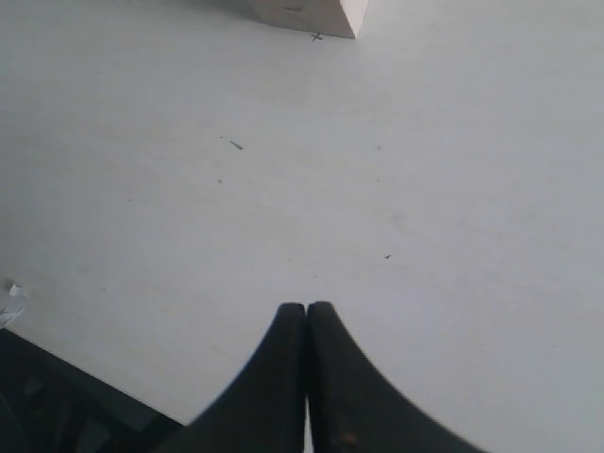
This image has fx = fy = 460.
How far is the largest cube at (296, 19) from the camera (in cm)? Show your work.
Physical size ≈ 8.3 cm
Edge pixels: (260, 19), (362, 19)
Apparent size = 362 - 260 = 102 px
Distance from the camera = focal length * physical size / apparent size = 460 * 8.3 / 102 = 37.4 cm
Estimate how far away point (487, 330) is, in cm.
29.6
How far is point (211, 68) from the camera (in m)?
0.398
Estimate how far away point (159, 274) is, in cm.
38.5
